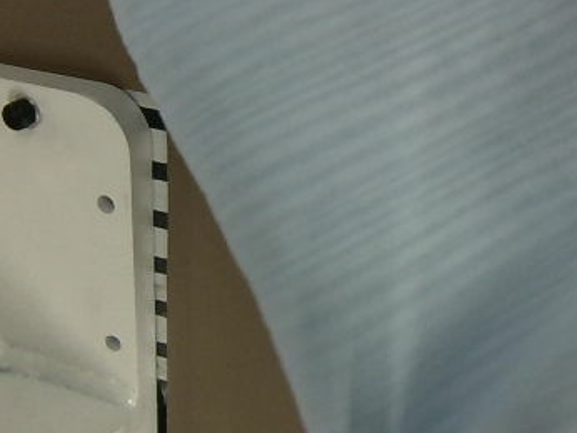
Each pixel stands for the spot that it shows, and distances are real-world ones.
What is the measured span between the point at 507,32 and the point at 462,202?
1.90 inches

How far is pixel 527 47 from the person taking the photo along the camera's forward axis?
0.20 meters

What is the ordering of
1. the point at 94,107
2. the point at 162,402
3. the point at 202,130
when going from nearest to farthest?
1. the point at 202,130
2. the point at 94,107
3. the point at 162,402

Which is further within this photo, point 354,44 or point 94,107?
point 94,107

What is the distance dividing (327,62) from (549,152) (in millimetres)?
65

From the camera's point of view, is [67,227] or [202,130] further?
[67,227]

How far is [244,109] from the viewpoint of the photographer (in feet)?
0.72

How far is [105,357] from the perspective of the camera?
317 millimetres

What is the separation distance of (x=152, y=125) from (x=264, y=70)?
67mm

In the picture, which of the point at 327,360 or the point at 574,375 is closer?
the point at 574,375

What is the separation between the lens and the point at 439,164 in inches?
8.13

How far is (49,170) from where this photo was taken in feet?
0.94

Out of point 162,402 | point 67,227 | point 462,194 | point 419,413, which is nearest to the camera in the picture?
point 419,413

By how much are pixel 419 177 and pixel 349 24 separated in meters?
0.05

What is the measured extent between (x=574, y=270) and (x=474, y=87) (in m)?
0.06

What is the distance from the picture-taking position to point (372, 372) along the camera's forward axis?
0.20 meters

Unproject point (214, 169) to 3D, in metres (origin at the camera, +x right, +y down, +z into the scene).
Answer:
(-0.022, -0.014, 0.228)

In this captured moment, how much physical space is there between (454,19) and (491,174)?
4.4 centimetres

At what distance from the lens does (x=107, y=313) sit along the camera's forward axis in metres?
0.31

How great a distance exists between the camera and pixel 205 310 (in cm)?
29.4

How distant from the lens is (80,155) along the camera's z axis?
10.89 inches

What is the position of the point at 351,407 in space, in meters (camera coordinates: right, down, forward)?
(0.016, 0.049, 0.203)

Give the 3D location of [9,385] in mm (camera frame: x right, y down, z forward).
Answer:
(-114, 69, 329)
